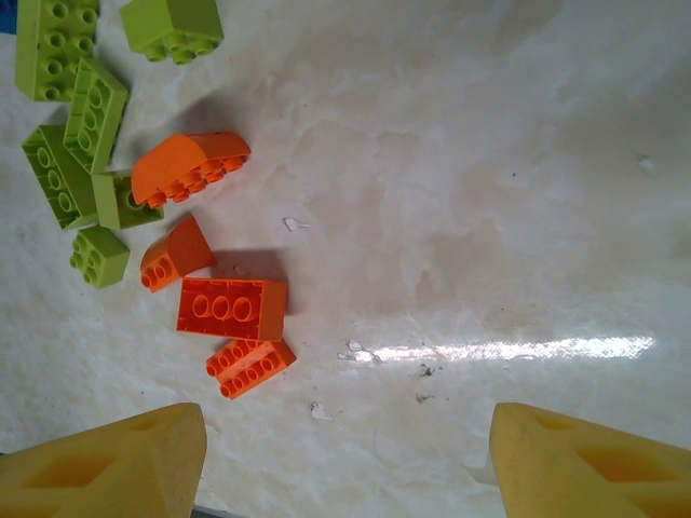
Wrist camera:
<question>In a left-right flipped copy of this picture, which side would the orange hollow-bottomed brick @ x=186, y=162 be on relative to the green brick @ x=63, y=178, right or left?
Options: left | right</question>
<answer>left</answer>
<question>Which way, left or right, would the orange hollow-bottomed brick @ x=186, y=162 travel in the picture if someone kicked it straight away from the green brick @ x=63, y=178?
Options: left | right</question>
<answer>right</answer>
